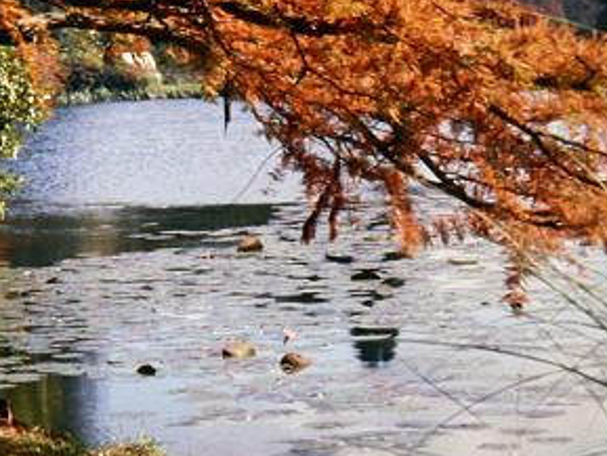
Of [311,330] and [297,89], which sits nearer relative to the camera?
[297,89]

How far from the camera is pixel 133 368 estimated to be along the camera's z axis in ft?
38.0

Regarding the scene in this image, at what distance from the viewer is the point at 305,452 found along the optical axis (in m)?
9.04

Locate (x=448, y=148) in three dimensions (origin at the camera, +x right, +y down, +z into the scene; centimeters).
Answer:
(76, -42, 764)

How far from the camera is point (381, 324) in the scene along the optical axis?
13.3 meters

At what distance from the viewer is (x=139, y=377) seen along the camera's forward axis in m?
11.3

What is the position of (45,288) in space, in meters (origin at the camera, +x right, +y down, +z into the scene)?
(-2.88, 0.68, 15.95)

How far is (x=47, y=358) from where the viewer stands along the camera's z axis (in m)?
12.0

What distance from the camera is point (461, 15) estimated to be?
721cm

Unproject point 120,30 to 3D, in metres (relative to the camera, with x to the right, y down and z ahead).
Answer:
(-1.04, -1.13, 8.15)

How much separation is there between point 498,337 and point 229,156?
23889 mm

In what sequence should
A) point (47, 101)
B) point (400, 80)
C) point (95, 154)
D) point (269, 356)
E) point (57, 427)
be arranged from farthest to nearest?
point (95, 154) > point (47, 101) > point (269, 356) > point (57, 427) > point (400, 80)

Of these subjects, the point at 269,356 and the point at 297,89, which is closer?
the point at 297,89

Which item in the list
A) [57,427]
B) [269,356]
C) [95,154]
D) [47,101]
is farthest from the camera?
[95,154]

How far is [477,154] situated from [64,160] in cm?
3019

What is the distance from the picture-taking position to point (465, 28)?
711 cm

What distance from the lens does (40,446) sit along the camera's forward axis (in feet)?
25.9

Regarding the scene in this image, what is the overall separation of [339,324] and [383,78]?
638cm

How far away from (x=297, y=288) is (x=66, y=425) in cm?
605

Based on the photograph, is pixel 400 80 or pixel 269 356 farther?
pixel 269 356

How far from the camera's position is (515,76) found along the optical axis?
7092 mm

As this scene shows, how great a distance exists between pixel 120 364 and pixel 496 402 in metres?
3.20

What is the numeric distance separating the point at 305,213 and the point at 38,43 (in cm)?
1341
